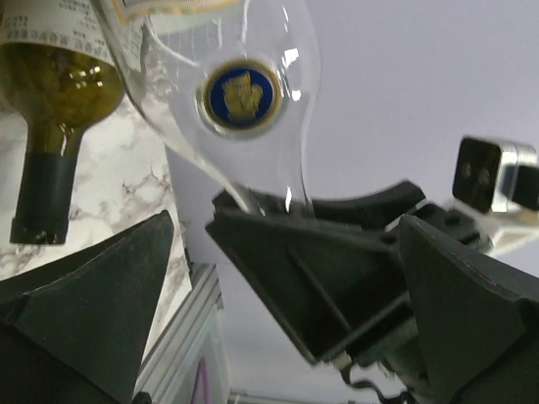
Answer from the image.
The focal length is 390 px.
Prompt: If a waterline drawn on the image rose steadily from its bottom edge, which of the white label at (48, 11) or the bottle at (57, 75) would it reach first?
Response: the bottle

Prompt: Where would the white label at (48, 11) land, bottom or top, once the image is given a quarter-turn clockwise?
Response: top

